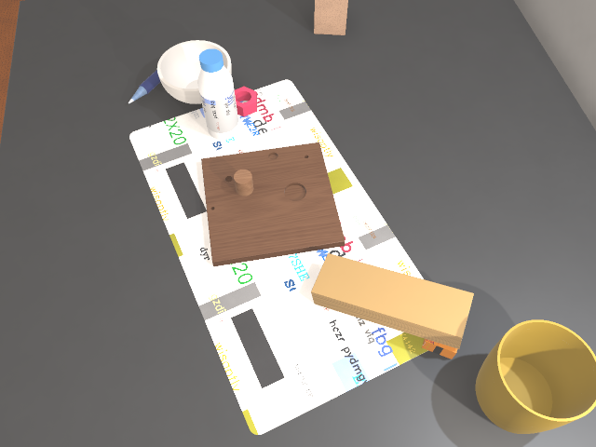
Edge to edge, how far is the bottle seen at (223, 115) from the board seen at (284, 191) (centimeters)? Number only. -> 4.0
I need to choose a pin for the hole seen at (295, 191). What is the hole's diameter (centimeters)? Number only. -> 3.0
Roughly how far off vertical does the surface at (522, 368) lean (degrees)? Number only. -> 90
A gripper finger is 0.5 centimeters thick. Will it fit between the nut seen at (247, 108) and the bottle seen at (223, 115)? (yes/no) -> yes
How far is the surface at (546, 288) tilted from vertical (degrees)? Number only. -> 90
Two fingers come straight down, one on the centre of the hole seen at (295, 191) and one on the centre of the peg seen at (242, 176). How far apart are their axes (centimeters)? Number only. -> 6.9
